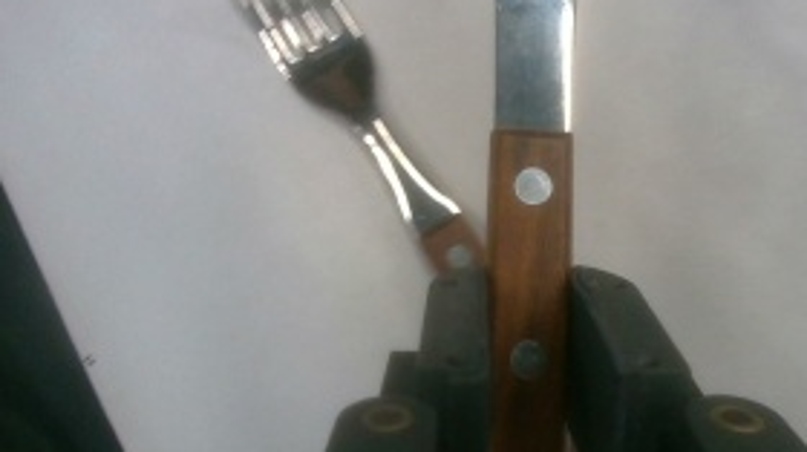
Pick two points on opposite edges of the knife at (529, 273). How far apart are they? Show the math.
True size ≈ 1.1 cm
Edge pixels: (487, 272), (565, 274)
Size in the image = √((565 − 487)² + (274 − 272)²) = 78 px
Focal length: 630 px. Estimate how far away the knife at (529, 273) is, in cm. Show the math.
Depth = focal length × true size ÷ size in the image = 630 × 1.1 ÷ 78 = 8.9 cm
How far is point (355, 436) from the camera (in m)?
0.06
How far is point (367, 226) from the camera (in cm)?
17.0
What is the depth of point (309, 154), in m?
0.17
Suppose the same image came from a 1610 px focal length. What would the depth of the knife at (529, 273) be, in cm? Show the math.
Depth = focal length × true size ÷ size in the image = 1610 × 1.1 ÷ 78 = 22.7 cm
